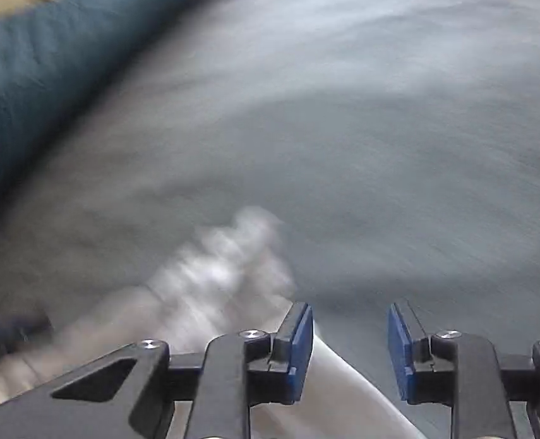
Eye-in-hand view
| the spot at (108, 247) depth value (inches) | 22 |
| line length the spot at (38, 247) to the spot at (219, 144) (inches) | 13 |
| depth to the spot at (110, 278) (inches) | 20 |
| viewer distance to the spot at (38, 247) (inches) | 25 |
| nearest to cam (the spot at (146, 7)|the spot at (37, 263)) | spot at (37, 263) |
| straight-line distance the spot at (146, 7) to the spot at (108, 247) (inches) | 25 |
| the spot at (127, 72) camera depth (inches) | 37 |
